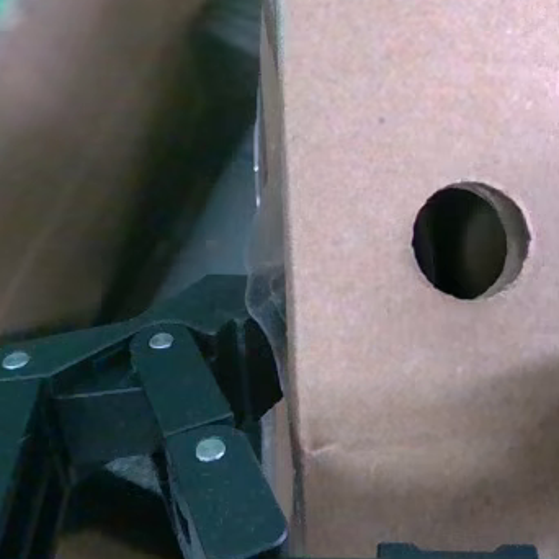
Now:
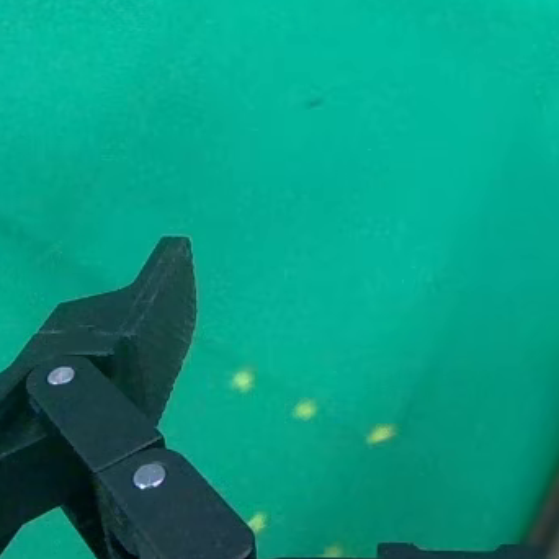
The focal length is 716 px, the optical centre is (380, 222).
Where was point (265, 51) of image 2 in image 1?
out of view
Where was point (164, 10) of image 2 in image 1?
out of view
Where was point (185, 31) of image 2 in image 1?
out of view
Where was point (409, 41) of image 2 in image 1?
out of view
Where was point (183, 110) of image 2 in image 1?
out of view
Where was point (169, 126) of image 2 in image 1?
out of view
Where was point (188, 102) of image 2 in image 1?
out of view
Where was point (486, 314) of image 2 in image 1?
out of view
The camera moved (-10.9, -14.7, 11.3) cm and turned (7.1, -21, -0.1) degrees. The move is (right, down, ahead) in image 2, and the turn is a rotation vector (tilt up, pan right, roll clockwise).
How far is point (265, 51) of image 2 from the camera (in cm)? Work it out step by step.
Match in image 1: out of view, so can't triangulate
Depth by eye ≈ 55.5 cm
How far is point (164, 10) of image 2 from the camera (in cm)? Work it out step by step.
Match in image 1: out of view, so can't triangulate
Depth by eye ≈ 58.7 cm
